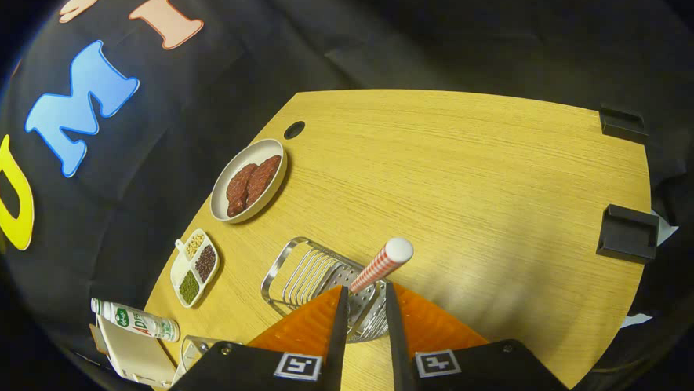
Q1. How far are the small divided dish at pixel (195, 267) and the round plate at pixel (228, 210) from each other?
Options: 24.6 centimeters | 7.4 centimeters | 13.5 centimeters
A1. 13.5 centimeters

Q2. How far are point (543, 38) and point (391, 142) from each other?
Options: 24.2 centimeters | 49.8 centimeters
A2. 49.8 centimeters

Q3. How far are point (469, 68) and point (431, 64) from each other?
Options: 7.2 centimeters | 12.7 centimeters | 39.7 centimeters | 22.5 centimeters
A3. 12.7 centimeters

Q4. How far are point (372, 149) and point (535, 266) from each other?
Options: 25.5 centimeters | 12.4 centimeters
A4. 25.5 centimeters

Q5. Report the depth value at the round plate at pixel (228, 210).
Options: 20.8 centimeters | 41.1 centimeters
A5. 41.1 centimeters

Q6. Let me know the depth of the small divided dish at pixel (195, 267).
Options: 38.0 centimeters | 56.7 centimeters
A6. 38.0 centimeters

